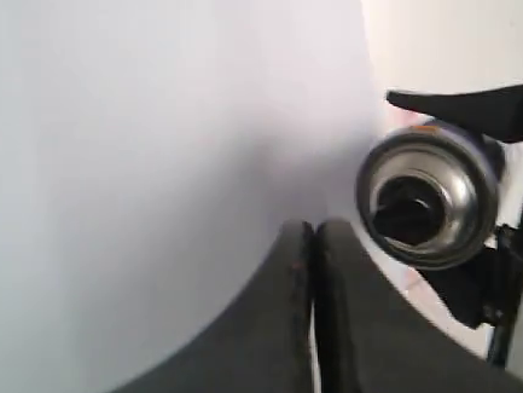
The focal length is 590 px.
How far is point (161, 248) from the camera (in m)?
0.261
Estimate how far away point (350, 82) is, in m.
0.358
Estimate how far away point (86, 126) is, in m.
0.239
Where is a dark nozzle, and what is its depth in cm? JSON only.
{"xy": [410, 215], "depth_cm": 24.0}
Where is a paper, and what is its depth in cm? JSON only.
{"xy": [146, 99], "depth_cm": 26.0}
